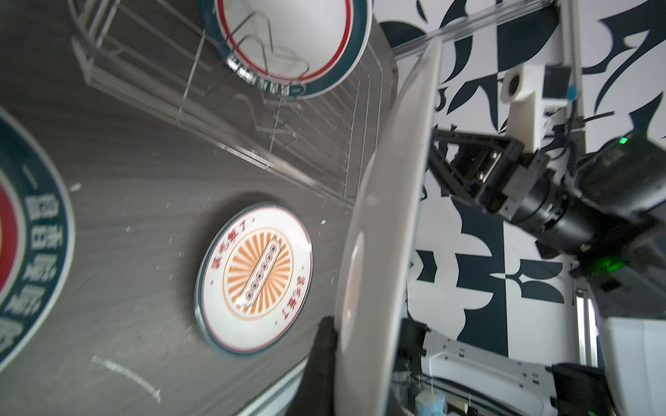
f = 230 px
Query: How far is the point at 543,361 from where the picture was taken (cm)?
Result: Approximately 61.1 centimeters
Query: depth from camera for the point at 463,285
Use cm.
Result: Approximately 71.3 centimeters
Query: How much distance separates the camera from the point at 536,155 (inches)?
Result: Approximately 8.1 inches
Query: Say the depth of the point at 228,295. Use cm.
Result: Approximately 27.6 centimeters
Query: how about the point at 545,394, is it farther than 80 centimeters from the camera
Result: No
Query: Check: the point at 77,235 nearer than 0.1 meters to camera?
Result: No
